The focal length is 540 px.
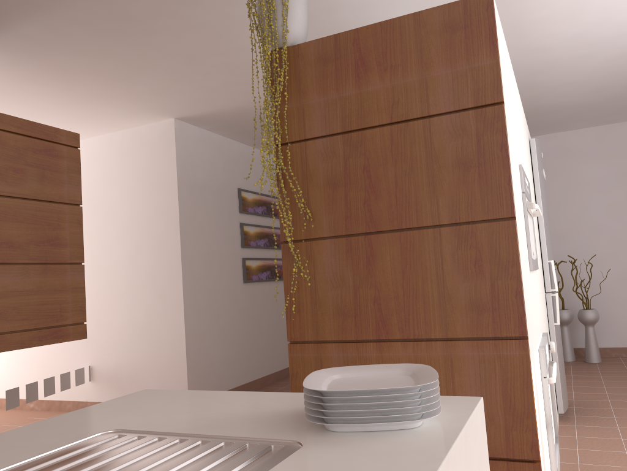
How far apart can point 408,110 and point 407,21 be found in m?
0.33

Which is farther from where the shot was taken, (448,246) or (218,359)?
(218,359)

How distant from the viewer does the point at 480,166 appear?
1888 mm

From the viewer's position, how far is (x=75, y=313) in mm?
3055

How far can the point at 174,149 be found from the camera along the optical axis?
182 inches

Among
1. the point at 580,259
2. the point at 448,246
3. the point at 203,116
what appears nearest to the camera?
the point at 448,246

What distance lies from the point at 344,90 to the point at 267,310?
12.9ft

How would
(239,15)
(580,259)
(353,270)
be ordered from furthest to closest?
(580,259) → (239,15) → (353,270)

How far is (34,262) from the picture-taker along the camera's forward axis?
9.37 ft

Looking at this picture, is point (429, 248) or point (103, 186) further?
point (103, 186)

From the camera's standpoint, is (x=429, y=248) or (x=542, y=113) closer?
(x=429, y=248)

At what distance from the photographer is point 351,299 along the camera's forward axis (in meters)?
2.06

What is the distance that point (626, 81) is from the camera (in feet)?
14.8

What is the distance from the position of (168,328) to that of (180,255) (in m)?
0.62

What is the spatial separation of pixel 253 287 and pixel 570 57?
346 cm

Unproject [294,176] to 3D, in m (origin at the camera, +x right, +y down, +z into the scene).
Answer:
(-0.08, -0.24, 2.19)

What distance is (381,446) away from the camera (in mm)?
773

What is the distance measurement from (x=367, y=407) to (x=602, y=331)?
590 centimetres

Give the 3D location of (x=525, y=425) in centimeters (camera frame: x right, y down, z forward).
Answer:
(70, 63, 179)

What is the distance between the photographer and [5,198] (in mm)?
2741

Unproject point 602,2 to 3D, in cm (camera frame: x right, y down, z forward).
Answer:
(165, -133, 310)

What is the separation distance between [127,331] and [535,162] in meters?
3.56

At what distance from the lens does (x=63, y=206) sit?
120 inches
